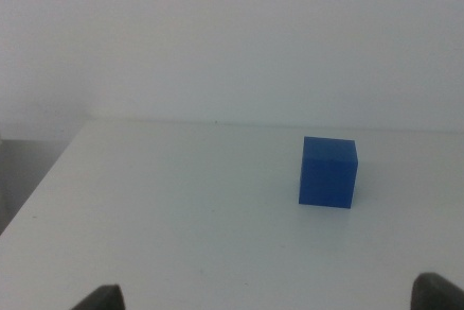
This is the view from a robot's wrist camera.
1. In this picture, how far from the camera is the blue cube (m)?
The depth is 0.447 m.
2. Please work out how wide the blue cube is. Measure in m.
I'd estimate 0.050 m.
